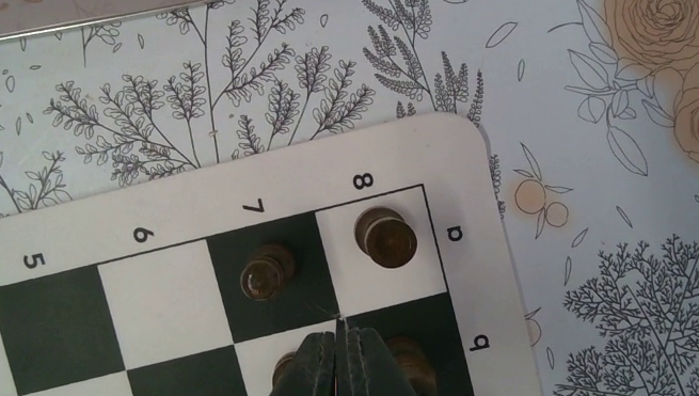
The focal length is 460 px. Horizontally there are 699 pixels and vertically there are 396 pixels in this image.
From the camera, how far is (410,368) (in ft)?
0.433

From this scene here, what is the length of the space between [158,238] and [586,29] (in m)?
0.159

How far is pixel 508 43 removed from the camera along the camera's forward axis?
154 mm

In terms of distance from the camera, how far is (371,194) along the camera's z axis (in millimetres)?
152

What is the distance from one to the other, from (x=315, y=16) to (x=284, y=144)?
0.044m

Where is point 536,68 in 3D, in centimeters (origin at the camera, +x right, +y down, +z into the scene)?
(6.3, -4.3, 15.5)

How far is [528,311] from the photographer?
158mm

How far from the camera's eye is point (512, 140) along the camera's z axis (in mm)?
155

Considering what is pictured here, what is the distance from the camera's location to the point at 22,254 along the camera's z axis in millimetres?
147

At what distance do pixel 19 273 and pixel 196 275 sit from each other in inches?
2.31

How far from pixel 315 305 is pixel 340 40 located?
89 millimetres

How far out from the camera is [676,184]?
159 mm

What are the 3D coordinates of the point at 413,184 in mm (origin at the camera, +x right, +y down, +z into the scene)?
(21, -5, 153)

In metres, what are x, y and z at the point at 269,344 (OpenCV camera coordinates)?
(-0.027, 0.049, 0.152)

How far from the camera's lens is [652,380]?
0.528ft

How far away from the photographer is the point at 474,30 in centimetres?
15.3

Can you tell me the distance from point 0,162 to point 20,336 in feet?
0.191

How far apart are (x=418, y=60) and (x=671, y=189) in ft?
0.320
